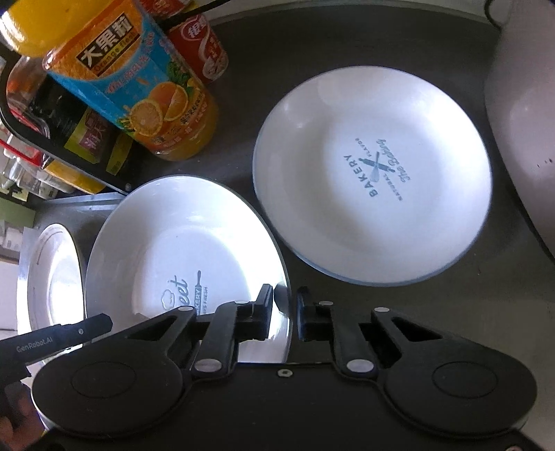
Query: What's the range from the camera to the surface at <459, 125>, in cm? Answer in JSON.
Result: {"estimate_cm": 15.8}
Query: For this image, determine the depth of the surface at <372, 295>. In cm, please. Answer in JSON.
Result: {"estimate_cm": 17.5}
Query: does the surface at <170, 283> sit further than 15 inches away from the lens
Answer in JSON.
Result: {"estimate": false}
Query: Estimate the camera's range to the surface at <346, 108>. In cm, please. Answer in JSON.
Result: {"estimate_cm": 20.0}
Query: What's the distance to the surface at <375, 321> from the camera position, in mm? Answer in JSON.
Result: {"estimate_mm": 81}
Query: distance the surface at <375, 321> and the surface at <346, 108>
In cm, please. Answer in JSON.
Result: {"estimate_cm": 18.2}
